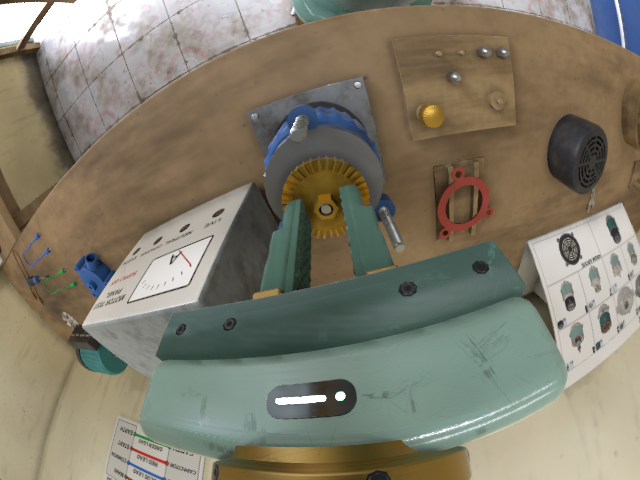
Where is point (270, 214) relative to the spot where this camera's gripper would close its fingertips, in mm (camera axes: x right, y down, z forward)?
(-66, -12, 161)

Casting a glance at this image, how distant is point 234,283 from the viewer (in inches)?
7.40

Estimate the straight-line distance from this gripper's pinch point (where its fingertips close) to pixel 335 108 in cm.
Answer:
12.8

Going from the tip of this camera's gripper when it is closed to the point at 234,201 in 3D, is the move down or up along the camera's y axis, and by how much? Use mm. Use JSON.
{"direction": "up", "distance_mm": 22}

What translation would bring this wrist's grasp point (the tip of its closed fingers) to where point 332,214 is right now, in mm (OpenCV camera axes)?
(5, 5, -2)

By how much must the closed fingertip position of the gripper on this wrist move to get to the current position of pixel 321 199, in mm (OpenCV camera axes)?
(-2, -3, -6)

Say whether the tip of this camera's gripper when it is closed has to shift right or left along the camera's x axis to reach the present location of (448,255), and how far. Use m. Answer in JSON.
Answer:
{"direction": "right", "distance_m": 0.032}

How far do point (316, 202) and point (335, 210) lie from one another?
0.49 inches

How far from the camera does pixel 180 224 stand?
27.8 centimetres

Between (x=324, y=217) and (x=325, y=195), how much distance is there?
0.013 m

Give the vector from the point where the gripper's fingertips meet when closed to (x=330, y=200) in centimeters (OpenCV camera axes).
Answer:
(0.3, -0.3, -0.7)

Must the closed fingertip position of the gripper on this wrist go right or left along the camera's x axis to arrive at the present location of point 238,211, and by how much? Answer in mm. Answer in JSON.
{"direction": "left", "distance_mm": 83}

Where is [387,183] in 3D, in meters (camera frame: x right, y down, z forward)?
(0.085, -0.071, 0.298)

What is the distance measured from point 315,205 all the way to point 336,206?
13 mm

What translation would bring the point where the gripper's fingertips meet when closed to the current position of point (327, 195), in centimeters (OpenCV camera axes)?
(0.2, -0.6, -0.3)

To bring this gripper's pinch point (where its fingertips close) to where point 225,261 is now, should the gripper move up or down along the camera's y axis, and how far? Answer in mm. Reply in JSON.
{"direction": "down", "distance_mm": 37}

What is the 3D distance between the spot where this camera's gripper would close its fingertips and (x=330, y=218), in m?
0.008

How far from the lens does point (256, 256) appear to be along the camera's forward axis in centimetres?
24.1

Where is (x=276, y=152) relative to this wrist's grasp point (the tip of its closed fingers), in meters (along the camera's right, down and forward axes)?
(-0.032, -0.038, 0.006)

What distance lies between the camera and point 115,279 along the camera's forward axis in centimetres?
23.7
